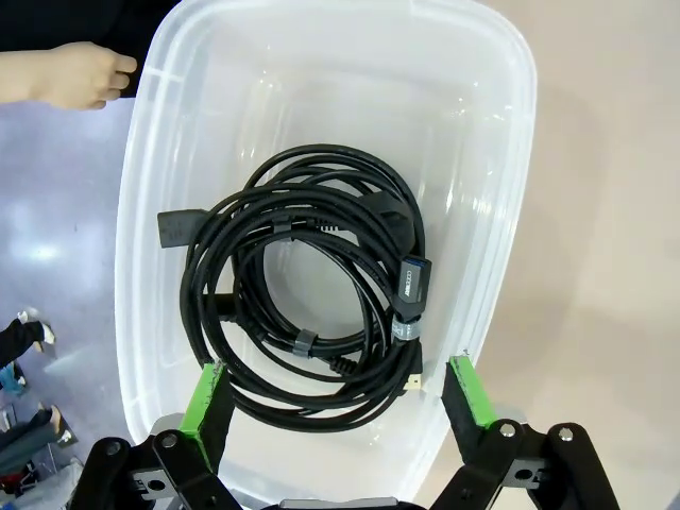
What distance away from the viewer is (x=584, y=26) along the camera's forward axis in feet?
0.704

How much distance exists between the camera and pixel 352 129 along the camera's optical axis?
0.892ft

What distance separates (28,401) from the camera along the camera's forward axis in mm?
2066

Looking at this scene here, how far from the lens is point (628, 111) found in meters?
0.220

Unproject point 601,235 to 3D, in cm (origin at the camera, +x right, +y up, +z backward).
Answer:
(20.0, 2.0, -24.5)

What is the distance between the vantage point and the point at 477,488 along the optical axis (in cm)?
7.2

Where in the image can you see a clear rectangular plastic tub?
(521, 160)

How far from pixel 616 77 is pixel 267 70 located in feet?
0.897

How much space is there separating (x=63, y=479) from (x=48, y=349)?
1287 millimetres

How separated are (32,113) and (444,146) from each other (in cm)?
228.5

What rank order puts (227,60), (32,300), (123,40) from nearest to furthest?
(227,60)
(123,40)
(32,300)

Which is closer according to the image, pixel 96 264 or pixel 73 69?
pixel 73 69

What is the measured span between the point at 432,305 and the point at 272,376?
15.4 centimetres

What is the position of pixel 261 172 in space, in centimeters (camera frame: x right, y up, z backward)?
(-5.6, 6.4, -27.0)

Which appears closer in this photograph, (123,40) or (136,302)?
(136,302)

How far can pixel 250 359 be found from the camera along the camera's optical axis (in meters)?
0.330

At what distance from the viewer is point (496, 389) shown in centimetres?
28.8

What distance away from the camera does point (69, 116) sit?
144.0 cm
